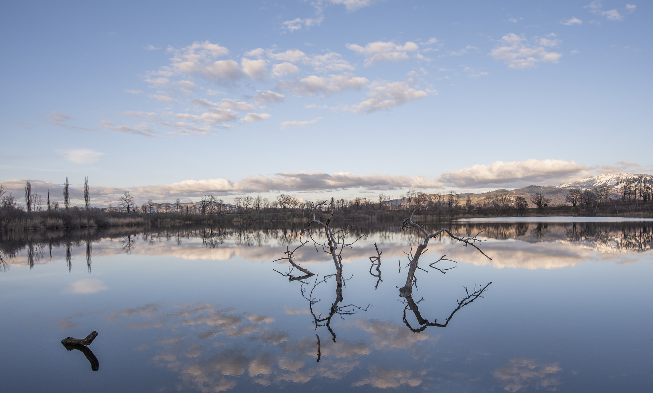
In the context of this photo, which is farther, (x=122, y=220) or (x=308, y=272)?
(x=122, y=220)

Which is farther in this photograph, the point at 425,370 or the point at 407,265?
the point at 407,265

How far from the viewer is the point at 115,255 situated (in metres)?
19.3

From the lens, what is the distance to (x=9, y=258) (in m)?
18.0

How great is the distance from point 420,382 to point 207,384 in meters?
2.88

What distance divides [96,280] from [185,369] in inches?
378

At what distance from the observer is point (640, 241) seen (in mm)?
22250

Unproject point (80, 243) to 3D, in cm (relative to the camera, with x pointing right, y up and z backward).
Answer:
(-1760, -339, -2525)

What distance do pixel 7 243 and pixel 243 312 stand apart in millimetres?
26995

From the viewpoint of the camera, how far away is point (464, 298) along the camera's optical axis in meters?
9.06

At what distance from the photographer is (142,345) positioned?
6.15 meters

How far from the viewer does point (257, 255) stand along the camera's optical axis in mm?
18219

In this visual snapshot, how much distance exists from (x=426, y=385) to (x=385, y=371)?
0.60m

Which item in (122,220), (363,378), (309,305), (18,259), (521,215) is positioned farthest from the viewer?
(521,215)

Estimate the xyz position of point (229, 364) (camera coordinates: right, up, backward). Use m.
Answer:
(-1.46, -2.53, -5.33)

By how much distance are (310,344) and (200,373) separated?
1847 millimetres

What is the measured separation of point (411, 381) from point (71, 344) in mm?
5826

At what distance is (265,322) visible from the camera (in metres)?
7.32

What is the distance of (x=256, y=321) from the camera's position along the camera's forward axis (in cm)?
734

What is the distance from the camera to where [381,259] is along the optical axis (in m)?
15.8

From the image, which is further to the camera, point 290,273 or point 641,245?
point 641,245

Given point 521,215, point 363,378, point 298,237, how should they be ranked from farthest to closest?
point 521,215 → point 298,237 → point 363,378

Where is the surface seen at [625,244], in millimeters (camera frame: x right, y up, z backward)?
(17446, -2793, -20641)
